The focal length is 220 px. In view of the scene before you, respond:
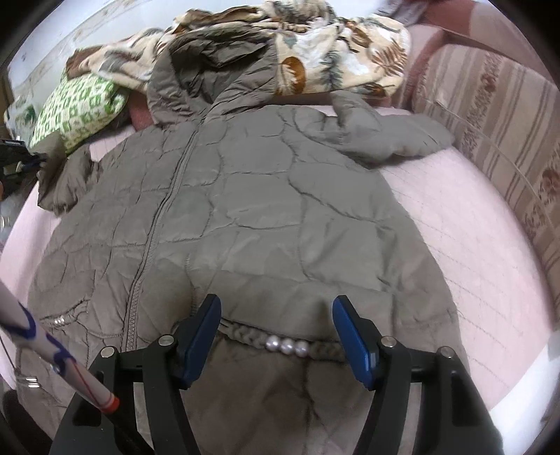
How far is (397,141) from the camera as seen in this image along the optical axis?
236 millimetres

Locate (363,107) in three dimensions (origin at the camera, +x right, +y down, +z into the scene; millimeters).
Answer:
(126, -196, 252)

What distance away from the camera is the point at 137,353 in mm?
61

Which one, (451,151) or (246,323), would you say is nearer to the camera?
(246,323)

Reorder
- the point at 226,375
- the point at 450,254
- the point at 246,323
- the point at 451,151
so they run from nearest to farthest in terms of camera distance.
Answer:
the point at 226,375 → the point at 246,323 → the point at 450,254 → the point at 451,151

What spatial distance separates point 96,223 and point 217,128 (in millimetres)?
252

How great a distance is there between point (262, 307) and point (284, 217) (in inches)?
3.54

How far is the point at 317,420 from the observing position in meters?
0.093

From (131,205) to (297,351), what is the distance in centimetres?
25.2

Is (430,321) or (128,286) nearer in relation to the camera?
(430,321)

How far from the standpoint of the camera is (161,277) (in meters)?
0.167

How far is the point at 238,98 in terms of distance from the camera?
1.173 ft

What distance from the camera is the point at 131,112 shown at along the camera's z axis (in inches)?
17.38

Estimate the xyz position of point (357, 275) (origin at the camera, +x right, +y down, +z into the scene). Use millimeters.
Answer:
(60, 26, 152)

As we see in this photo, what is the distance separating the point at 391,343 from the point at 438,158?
1.421 feet

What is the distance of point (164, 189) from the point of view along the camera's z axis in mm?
246

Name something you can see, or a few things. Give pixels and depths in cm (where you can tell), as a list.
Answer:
- green-checked pillow (77, 109)
- leaf-print blanket (333, 53)
- pink bed cover (473, 245)
- olive quilted hooded jacket (245, 196): 22.6 cm

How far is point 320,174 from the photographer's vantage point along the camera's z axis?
23.4 centimetres
